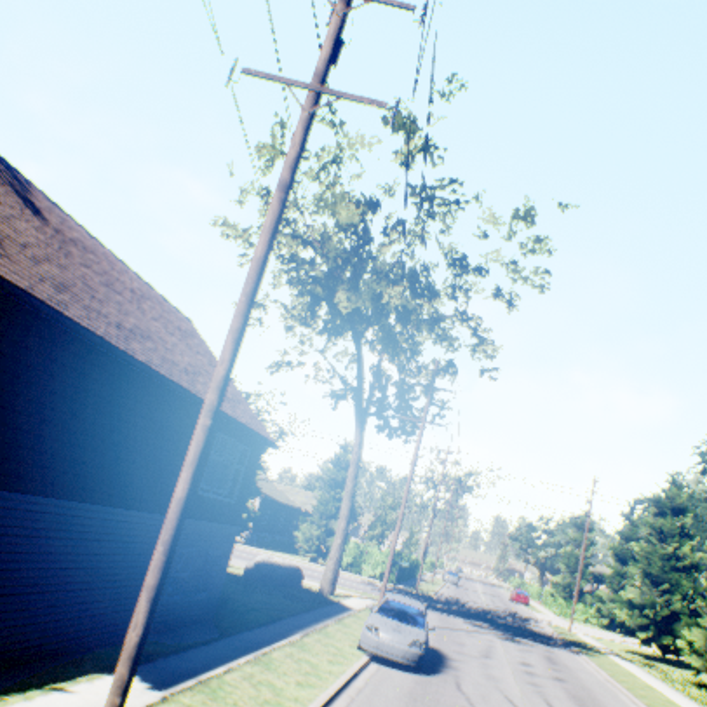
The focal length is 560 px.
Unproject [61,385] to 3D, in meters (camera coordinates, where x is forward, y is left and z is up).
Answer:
(11.77, 5.86, -0.75)

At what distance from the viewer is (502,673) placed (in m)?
17.5

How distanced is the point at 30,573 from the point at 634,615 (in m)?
35.8

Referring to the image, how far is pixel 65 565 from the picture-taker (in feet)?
41.0

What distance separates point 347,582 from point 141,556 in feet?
77.8

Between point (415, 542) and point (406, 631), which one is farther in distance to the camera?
point (415, 542)

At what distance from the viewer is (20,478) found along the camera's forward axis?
435 inches

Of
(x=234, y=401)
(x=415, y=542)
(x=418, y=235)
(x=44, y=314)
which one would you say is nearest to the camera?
(x=44, y=314)

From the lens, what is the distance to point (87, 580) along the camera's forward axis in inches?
523

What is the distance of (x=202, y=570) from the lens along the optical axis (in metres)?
18.7

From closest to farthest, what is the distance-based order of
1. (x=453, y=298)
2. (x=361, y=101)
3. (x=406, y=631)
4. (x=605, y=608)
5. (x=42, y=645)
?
(x=361, y=101), (x=42, y=645), (x=406, y=631), (x=453, y=298), (x=605, y=608)

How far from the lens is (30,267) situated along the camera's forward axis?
11473mm

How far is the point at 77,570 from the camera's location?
42.3 feet

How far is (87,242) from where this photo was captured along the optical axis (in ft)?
58.3

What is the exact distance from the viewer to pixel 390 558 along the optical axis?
937 inches

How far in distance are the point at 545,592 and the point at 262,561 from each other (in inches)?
2056

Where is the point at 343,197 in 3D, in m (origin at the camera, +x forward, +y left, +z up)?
(26.15, 0.31, 6.82)

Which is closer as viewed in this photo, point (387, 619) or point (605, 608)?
point (387, 619)

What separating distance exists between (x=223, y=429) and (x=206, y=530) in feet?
11.3

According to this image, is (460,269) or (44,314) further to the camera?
(460,269)

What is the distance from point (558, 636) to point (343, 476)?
2129 cm

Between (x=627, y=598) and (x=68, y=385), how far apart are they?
125 ft

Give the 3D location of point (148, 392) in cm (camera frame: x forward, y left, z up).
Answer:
(1452, 513, -110)
